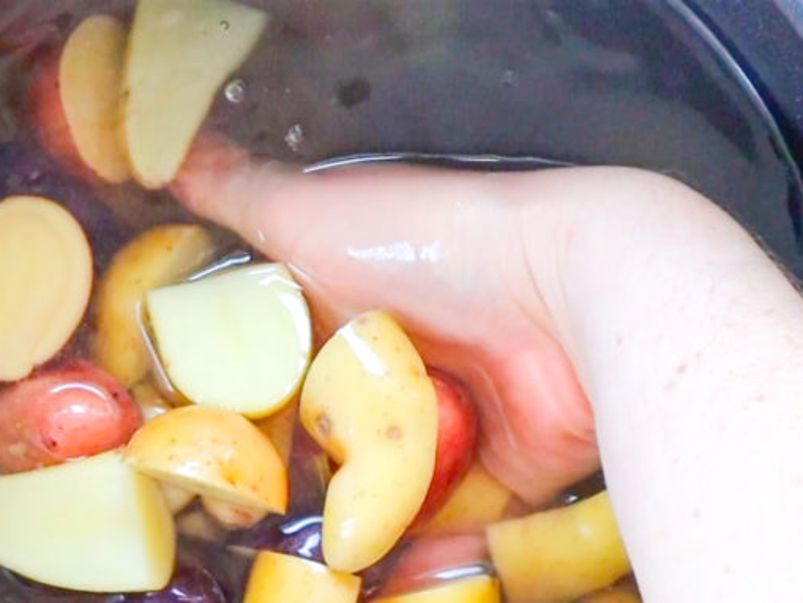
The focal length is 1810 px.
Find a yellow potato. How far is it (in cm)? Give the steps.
Position in the image: (369, 436)
Edges: (369, 565), (373, 313)
Apparent span = sqrt((373 - 369)**2 + (565 - 313)**2) = 252 px
Actual span ~ 5.1 cm
Depth = focal length * actual span / apparent span = 1810 * 5.1 / 252 = 36.6 cm
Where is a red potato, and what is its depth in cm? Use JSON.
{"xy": [56, 417], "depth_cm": 37.3}
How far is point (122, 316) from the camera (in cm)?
38.6
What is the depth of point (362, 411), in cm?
36.5
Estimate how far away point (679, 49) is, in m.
0.380
